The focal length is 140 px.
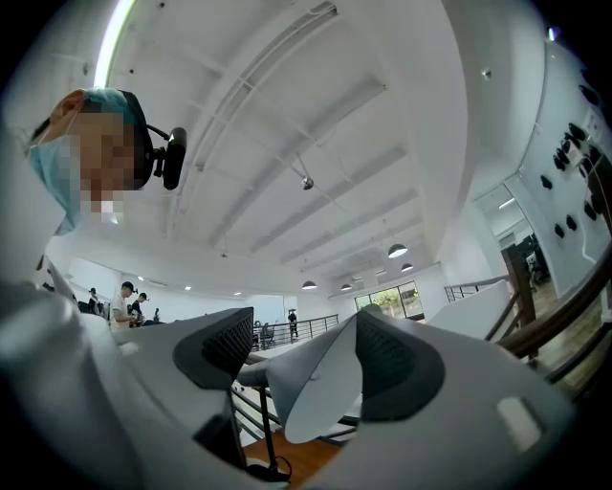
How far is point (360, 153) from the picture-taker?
8.998ft

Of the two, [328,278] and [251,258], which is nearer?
[251,258]

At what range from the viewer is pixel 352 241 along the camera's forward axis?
541.8 centimetres

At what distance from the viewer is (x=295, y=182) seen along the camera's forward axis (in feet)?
10.705

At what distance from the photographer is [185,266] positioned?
4.149 m

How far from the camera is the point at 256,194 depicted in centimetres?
323.6

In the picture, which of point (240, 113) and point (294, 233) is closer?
point (240, 113)

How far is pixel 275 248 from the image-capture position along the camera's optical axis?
18.098ft

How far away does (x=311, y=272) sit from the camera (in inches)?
279.41

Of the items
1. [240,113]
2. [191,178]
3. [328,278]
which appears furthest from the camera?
[328,278]

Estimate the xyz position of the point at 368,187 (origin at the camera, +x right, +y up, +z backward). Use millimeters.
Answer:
(1806, 1468, -3495)

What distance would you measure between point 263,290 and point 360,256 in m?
4.458

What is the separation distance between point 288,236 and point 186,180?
3.446 m

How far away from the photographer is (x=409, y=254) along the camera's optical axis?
235.86 inches

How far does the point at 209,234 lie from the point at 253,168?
2.884 metres

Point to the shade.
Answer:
(320, 384)

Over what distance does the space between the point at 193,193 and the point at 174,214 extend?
3.631 feet

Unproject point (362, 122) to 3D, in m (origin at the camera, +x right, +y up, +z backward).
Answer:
(1.174, 2.269, -2.135)
